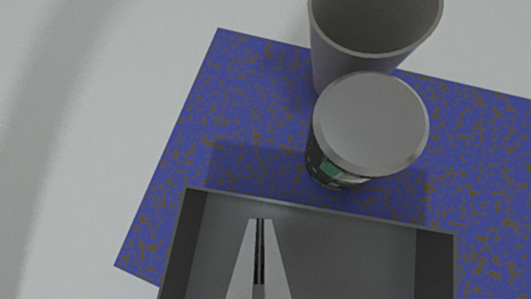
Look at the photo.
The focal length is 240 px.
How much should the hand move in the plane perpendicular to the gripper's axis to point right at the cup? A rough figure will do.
Right by 11 centimeters, up by 13 centimeters.
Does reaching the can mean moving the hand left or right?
Right.
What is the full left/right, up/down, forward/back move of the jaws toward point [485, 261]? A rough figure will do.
Right by 21 centimeters, down by 8 centimeters, forward by 7 centimeters.
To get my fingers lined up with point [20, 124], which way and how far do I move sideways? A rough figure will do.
Left by 32 centimeters.
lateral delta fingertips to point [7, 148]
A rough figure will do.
Left by 33 centimeters.
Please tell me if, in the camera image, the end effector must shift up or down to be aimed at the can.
Up.
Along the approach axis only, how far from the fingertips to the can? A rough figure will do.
2 centimeters.
